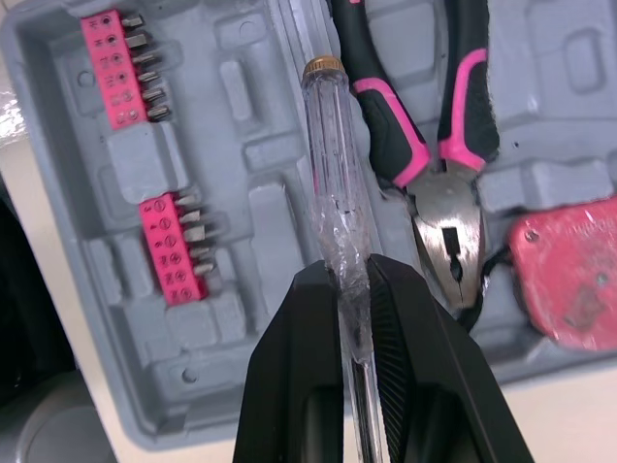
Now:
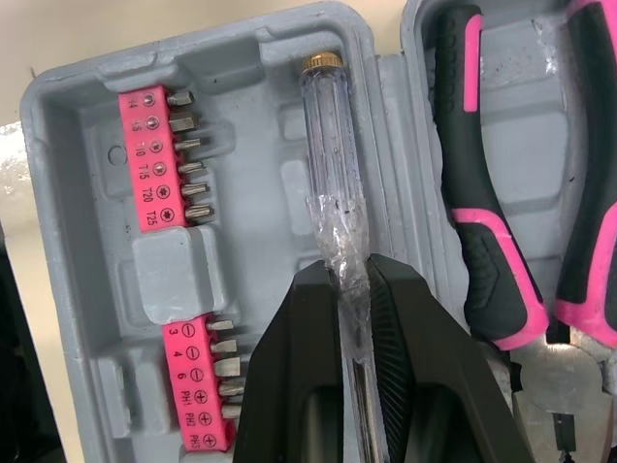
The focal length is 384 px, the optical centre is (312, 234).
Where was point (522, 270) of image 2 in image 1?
[405, 119]
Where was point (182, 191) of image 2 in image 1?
[143, 95]
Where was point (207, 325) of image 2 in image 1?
[174, 201]
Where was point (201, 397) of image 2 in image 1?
[175, 259]
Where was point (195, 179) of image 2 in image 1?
[152, 86]
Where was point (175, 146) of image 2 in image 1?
[132, 59]
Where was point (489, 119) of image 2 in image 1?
[374, 15]
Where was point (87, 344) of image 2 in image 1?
[79, 228]
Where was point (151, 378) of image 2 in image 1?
[134, 252]
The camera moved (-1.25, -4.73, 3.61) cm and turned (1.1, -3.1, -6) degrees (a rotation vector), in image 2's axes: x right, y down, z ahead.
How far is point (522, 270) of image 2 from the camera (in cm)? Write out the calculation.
Match in image 1: (405, 119)
Lens distortion: small
Corrected for the turn = (405, 119) rotated by (-1.1, 3.1, 6) degrees = (438, 137)
Parallax in y = 137 - 270 = -133 px
Pixels from centre = 137 - 234 = -97 px
Depth = (focal length * move down - pixels from centre * move ahead) / parallax = (384 * (-4.73) - (-97) * 3.61) / (-133) = (-1816.32 - (-350.17)) / (-133) = -1466.15 / (-133) = 11.0 cm
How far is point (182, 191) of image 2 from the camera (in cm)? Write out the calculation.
Match in image 1: (143, 95)
Lens distortion: small
Corrected for the turn = (143, 95) rotated by (-1.1, 3.1, 6) degrees = (183, 91)
Parallax in y = 91 - 191 = -100 px
Pixels from centre = 91 - 234 = -143 px
Depth = (focal length * move down - pixels from centre * move ahead) / parallax = (384 * (-4.73) - (-143) * 3.61) / (-100) = (-1816.32 - (-516.23)) / (-100) = -1300.09 / (-100) = 13.0 cm
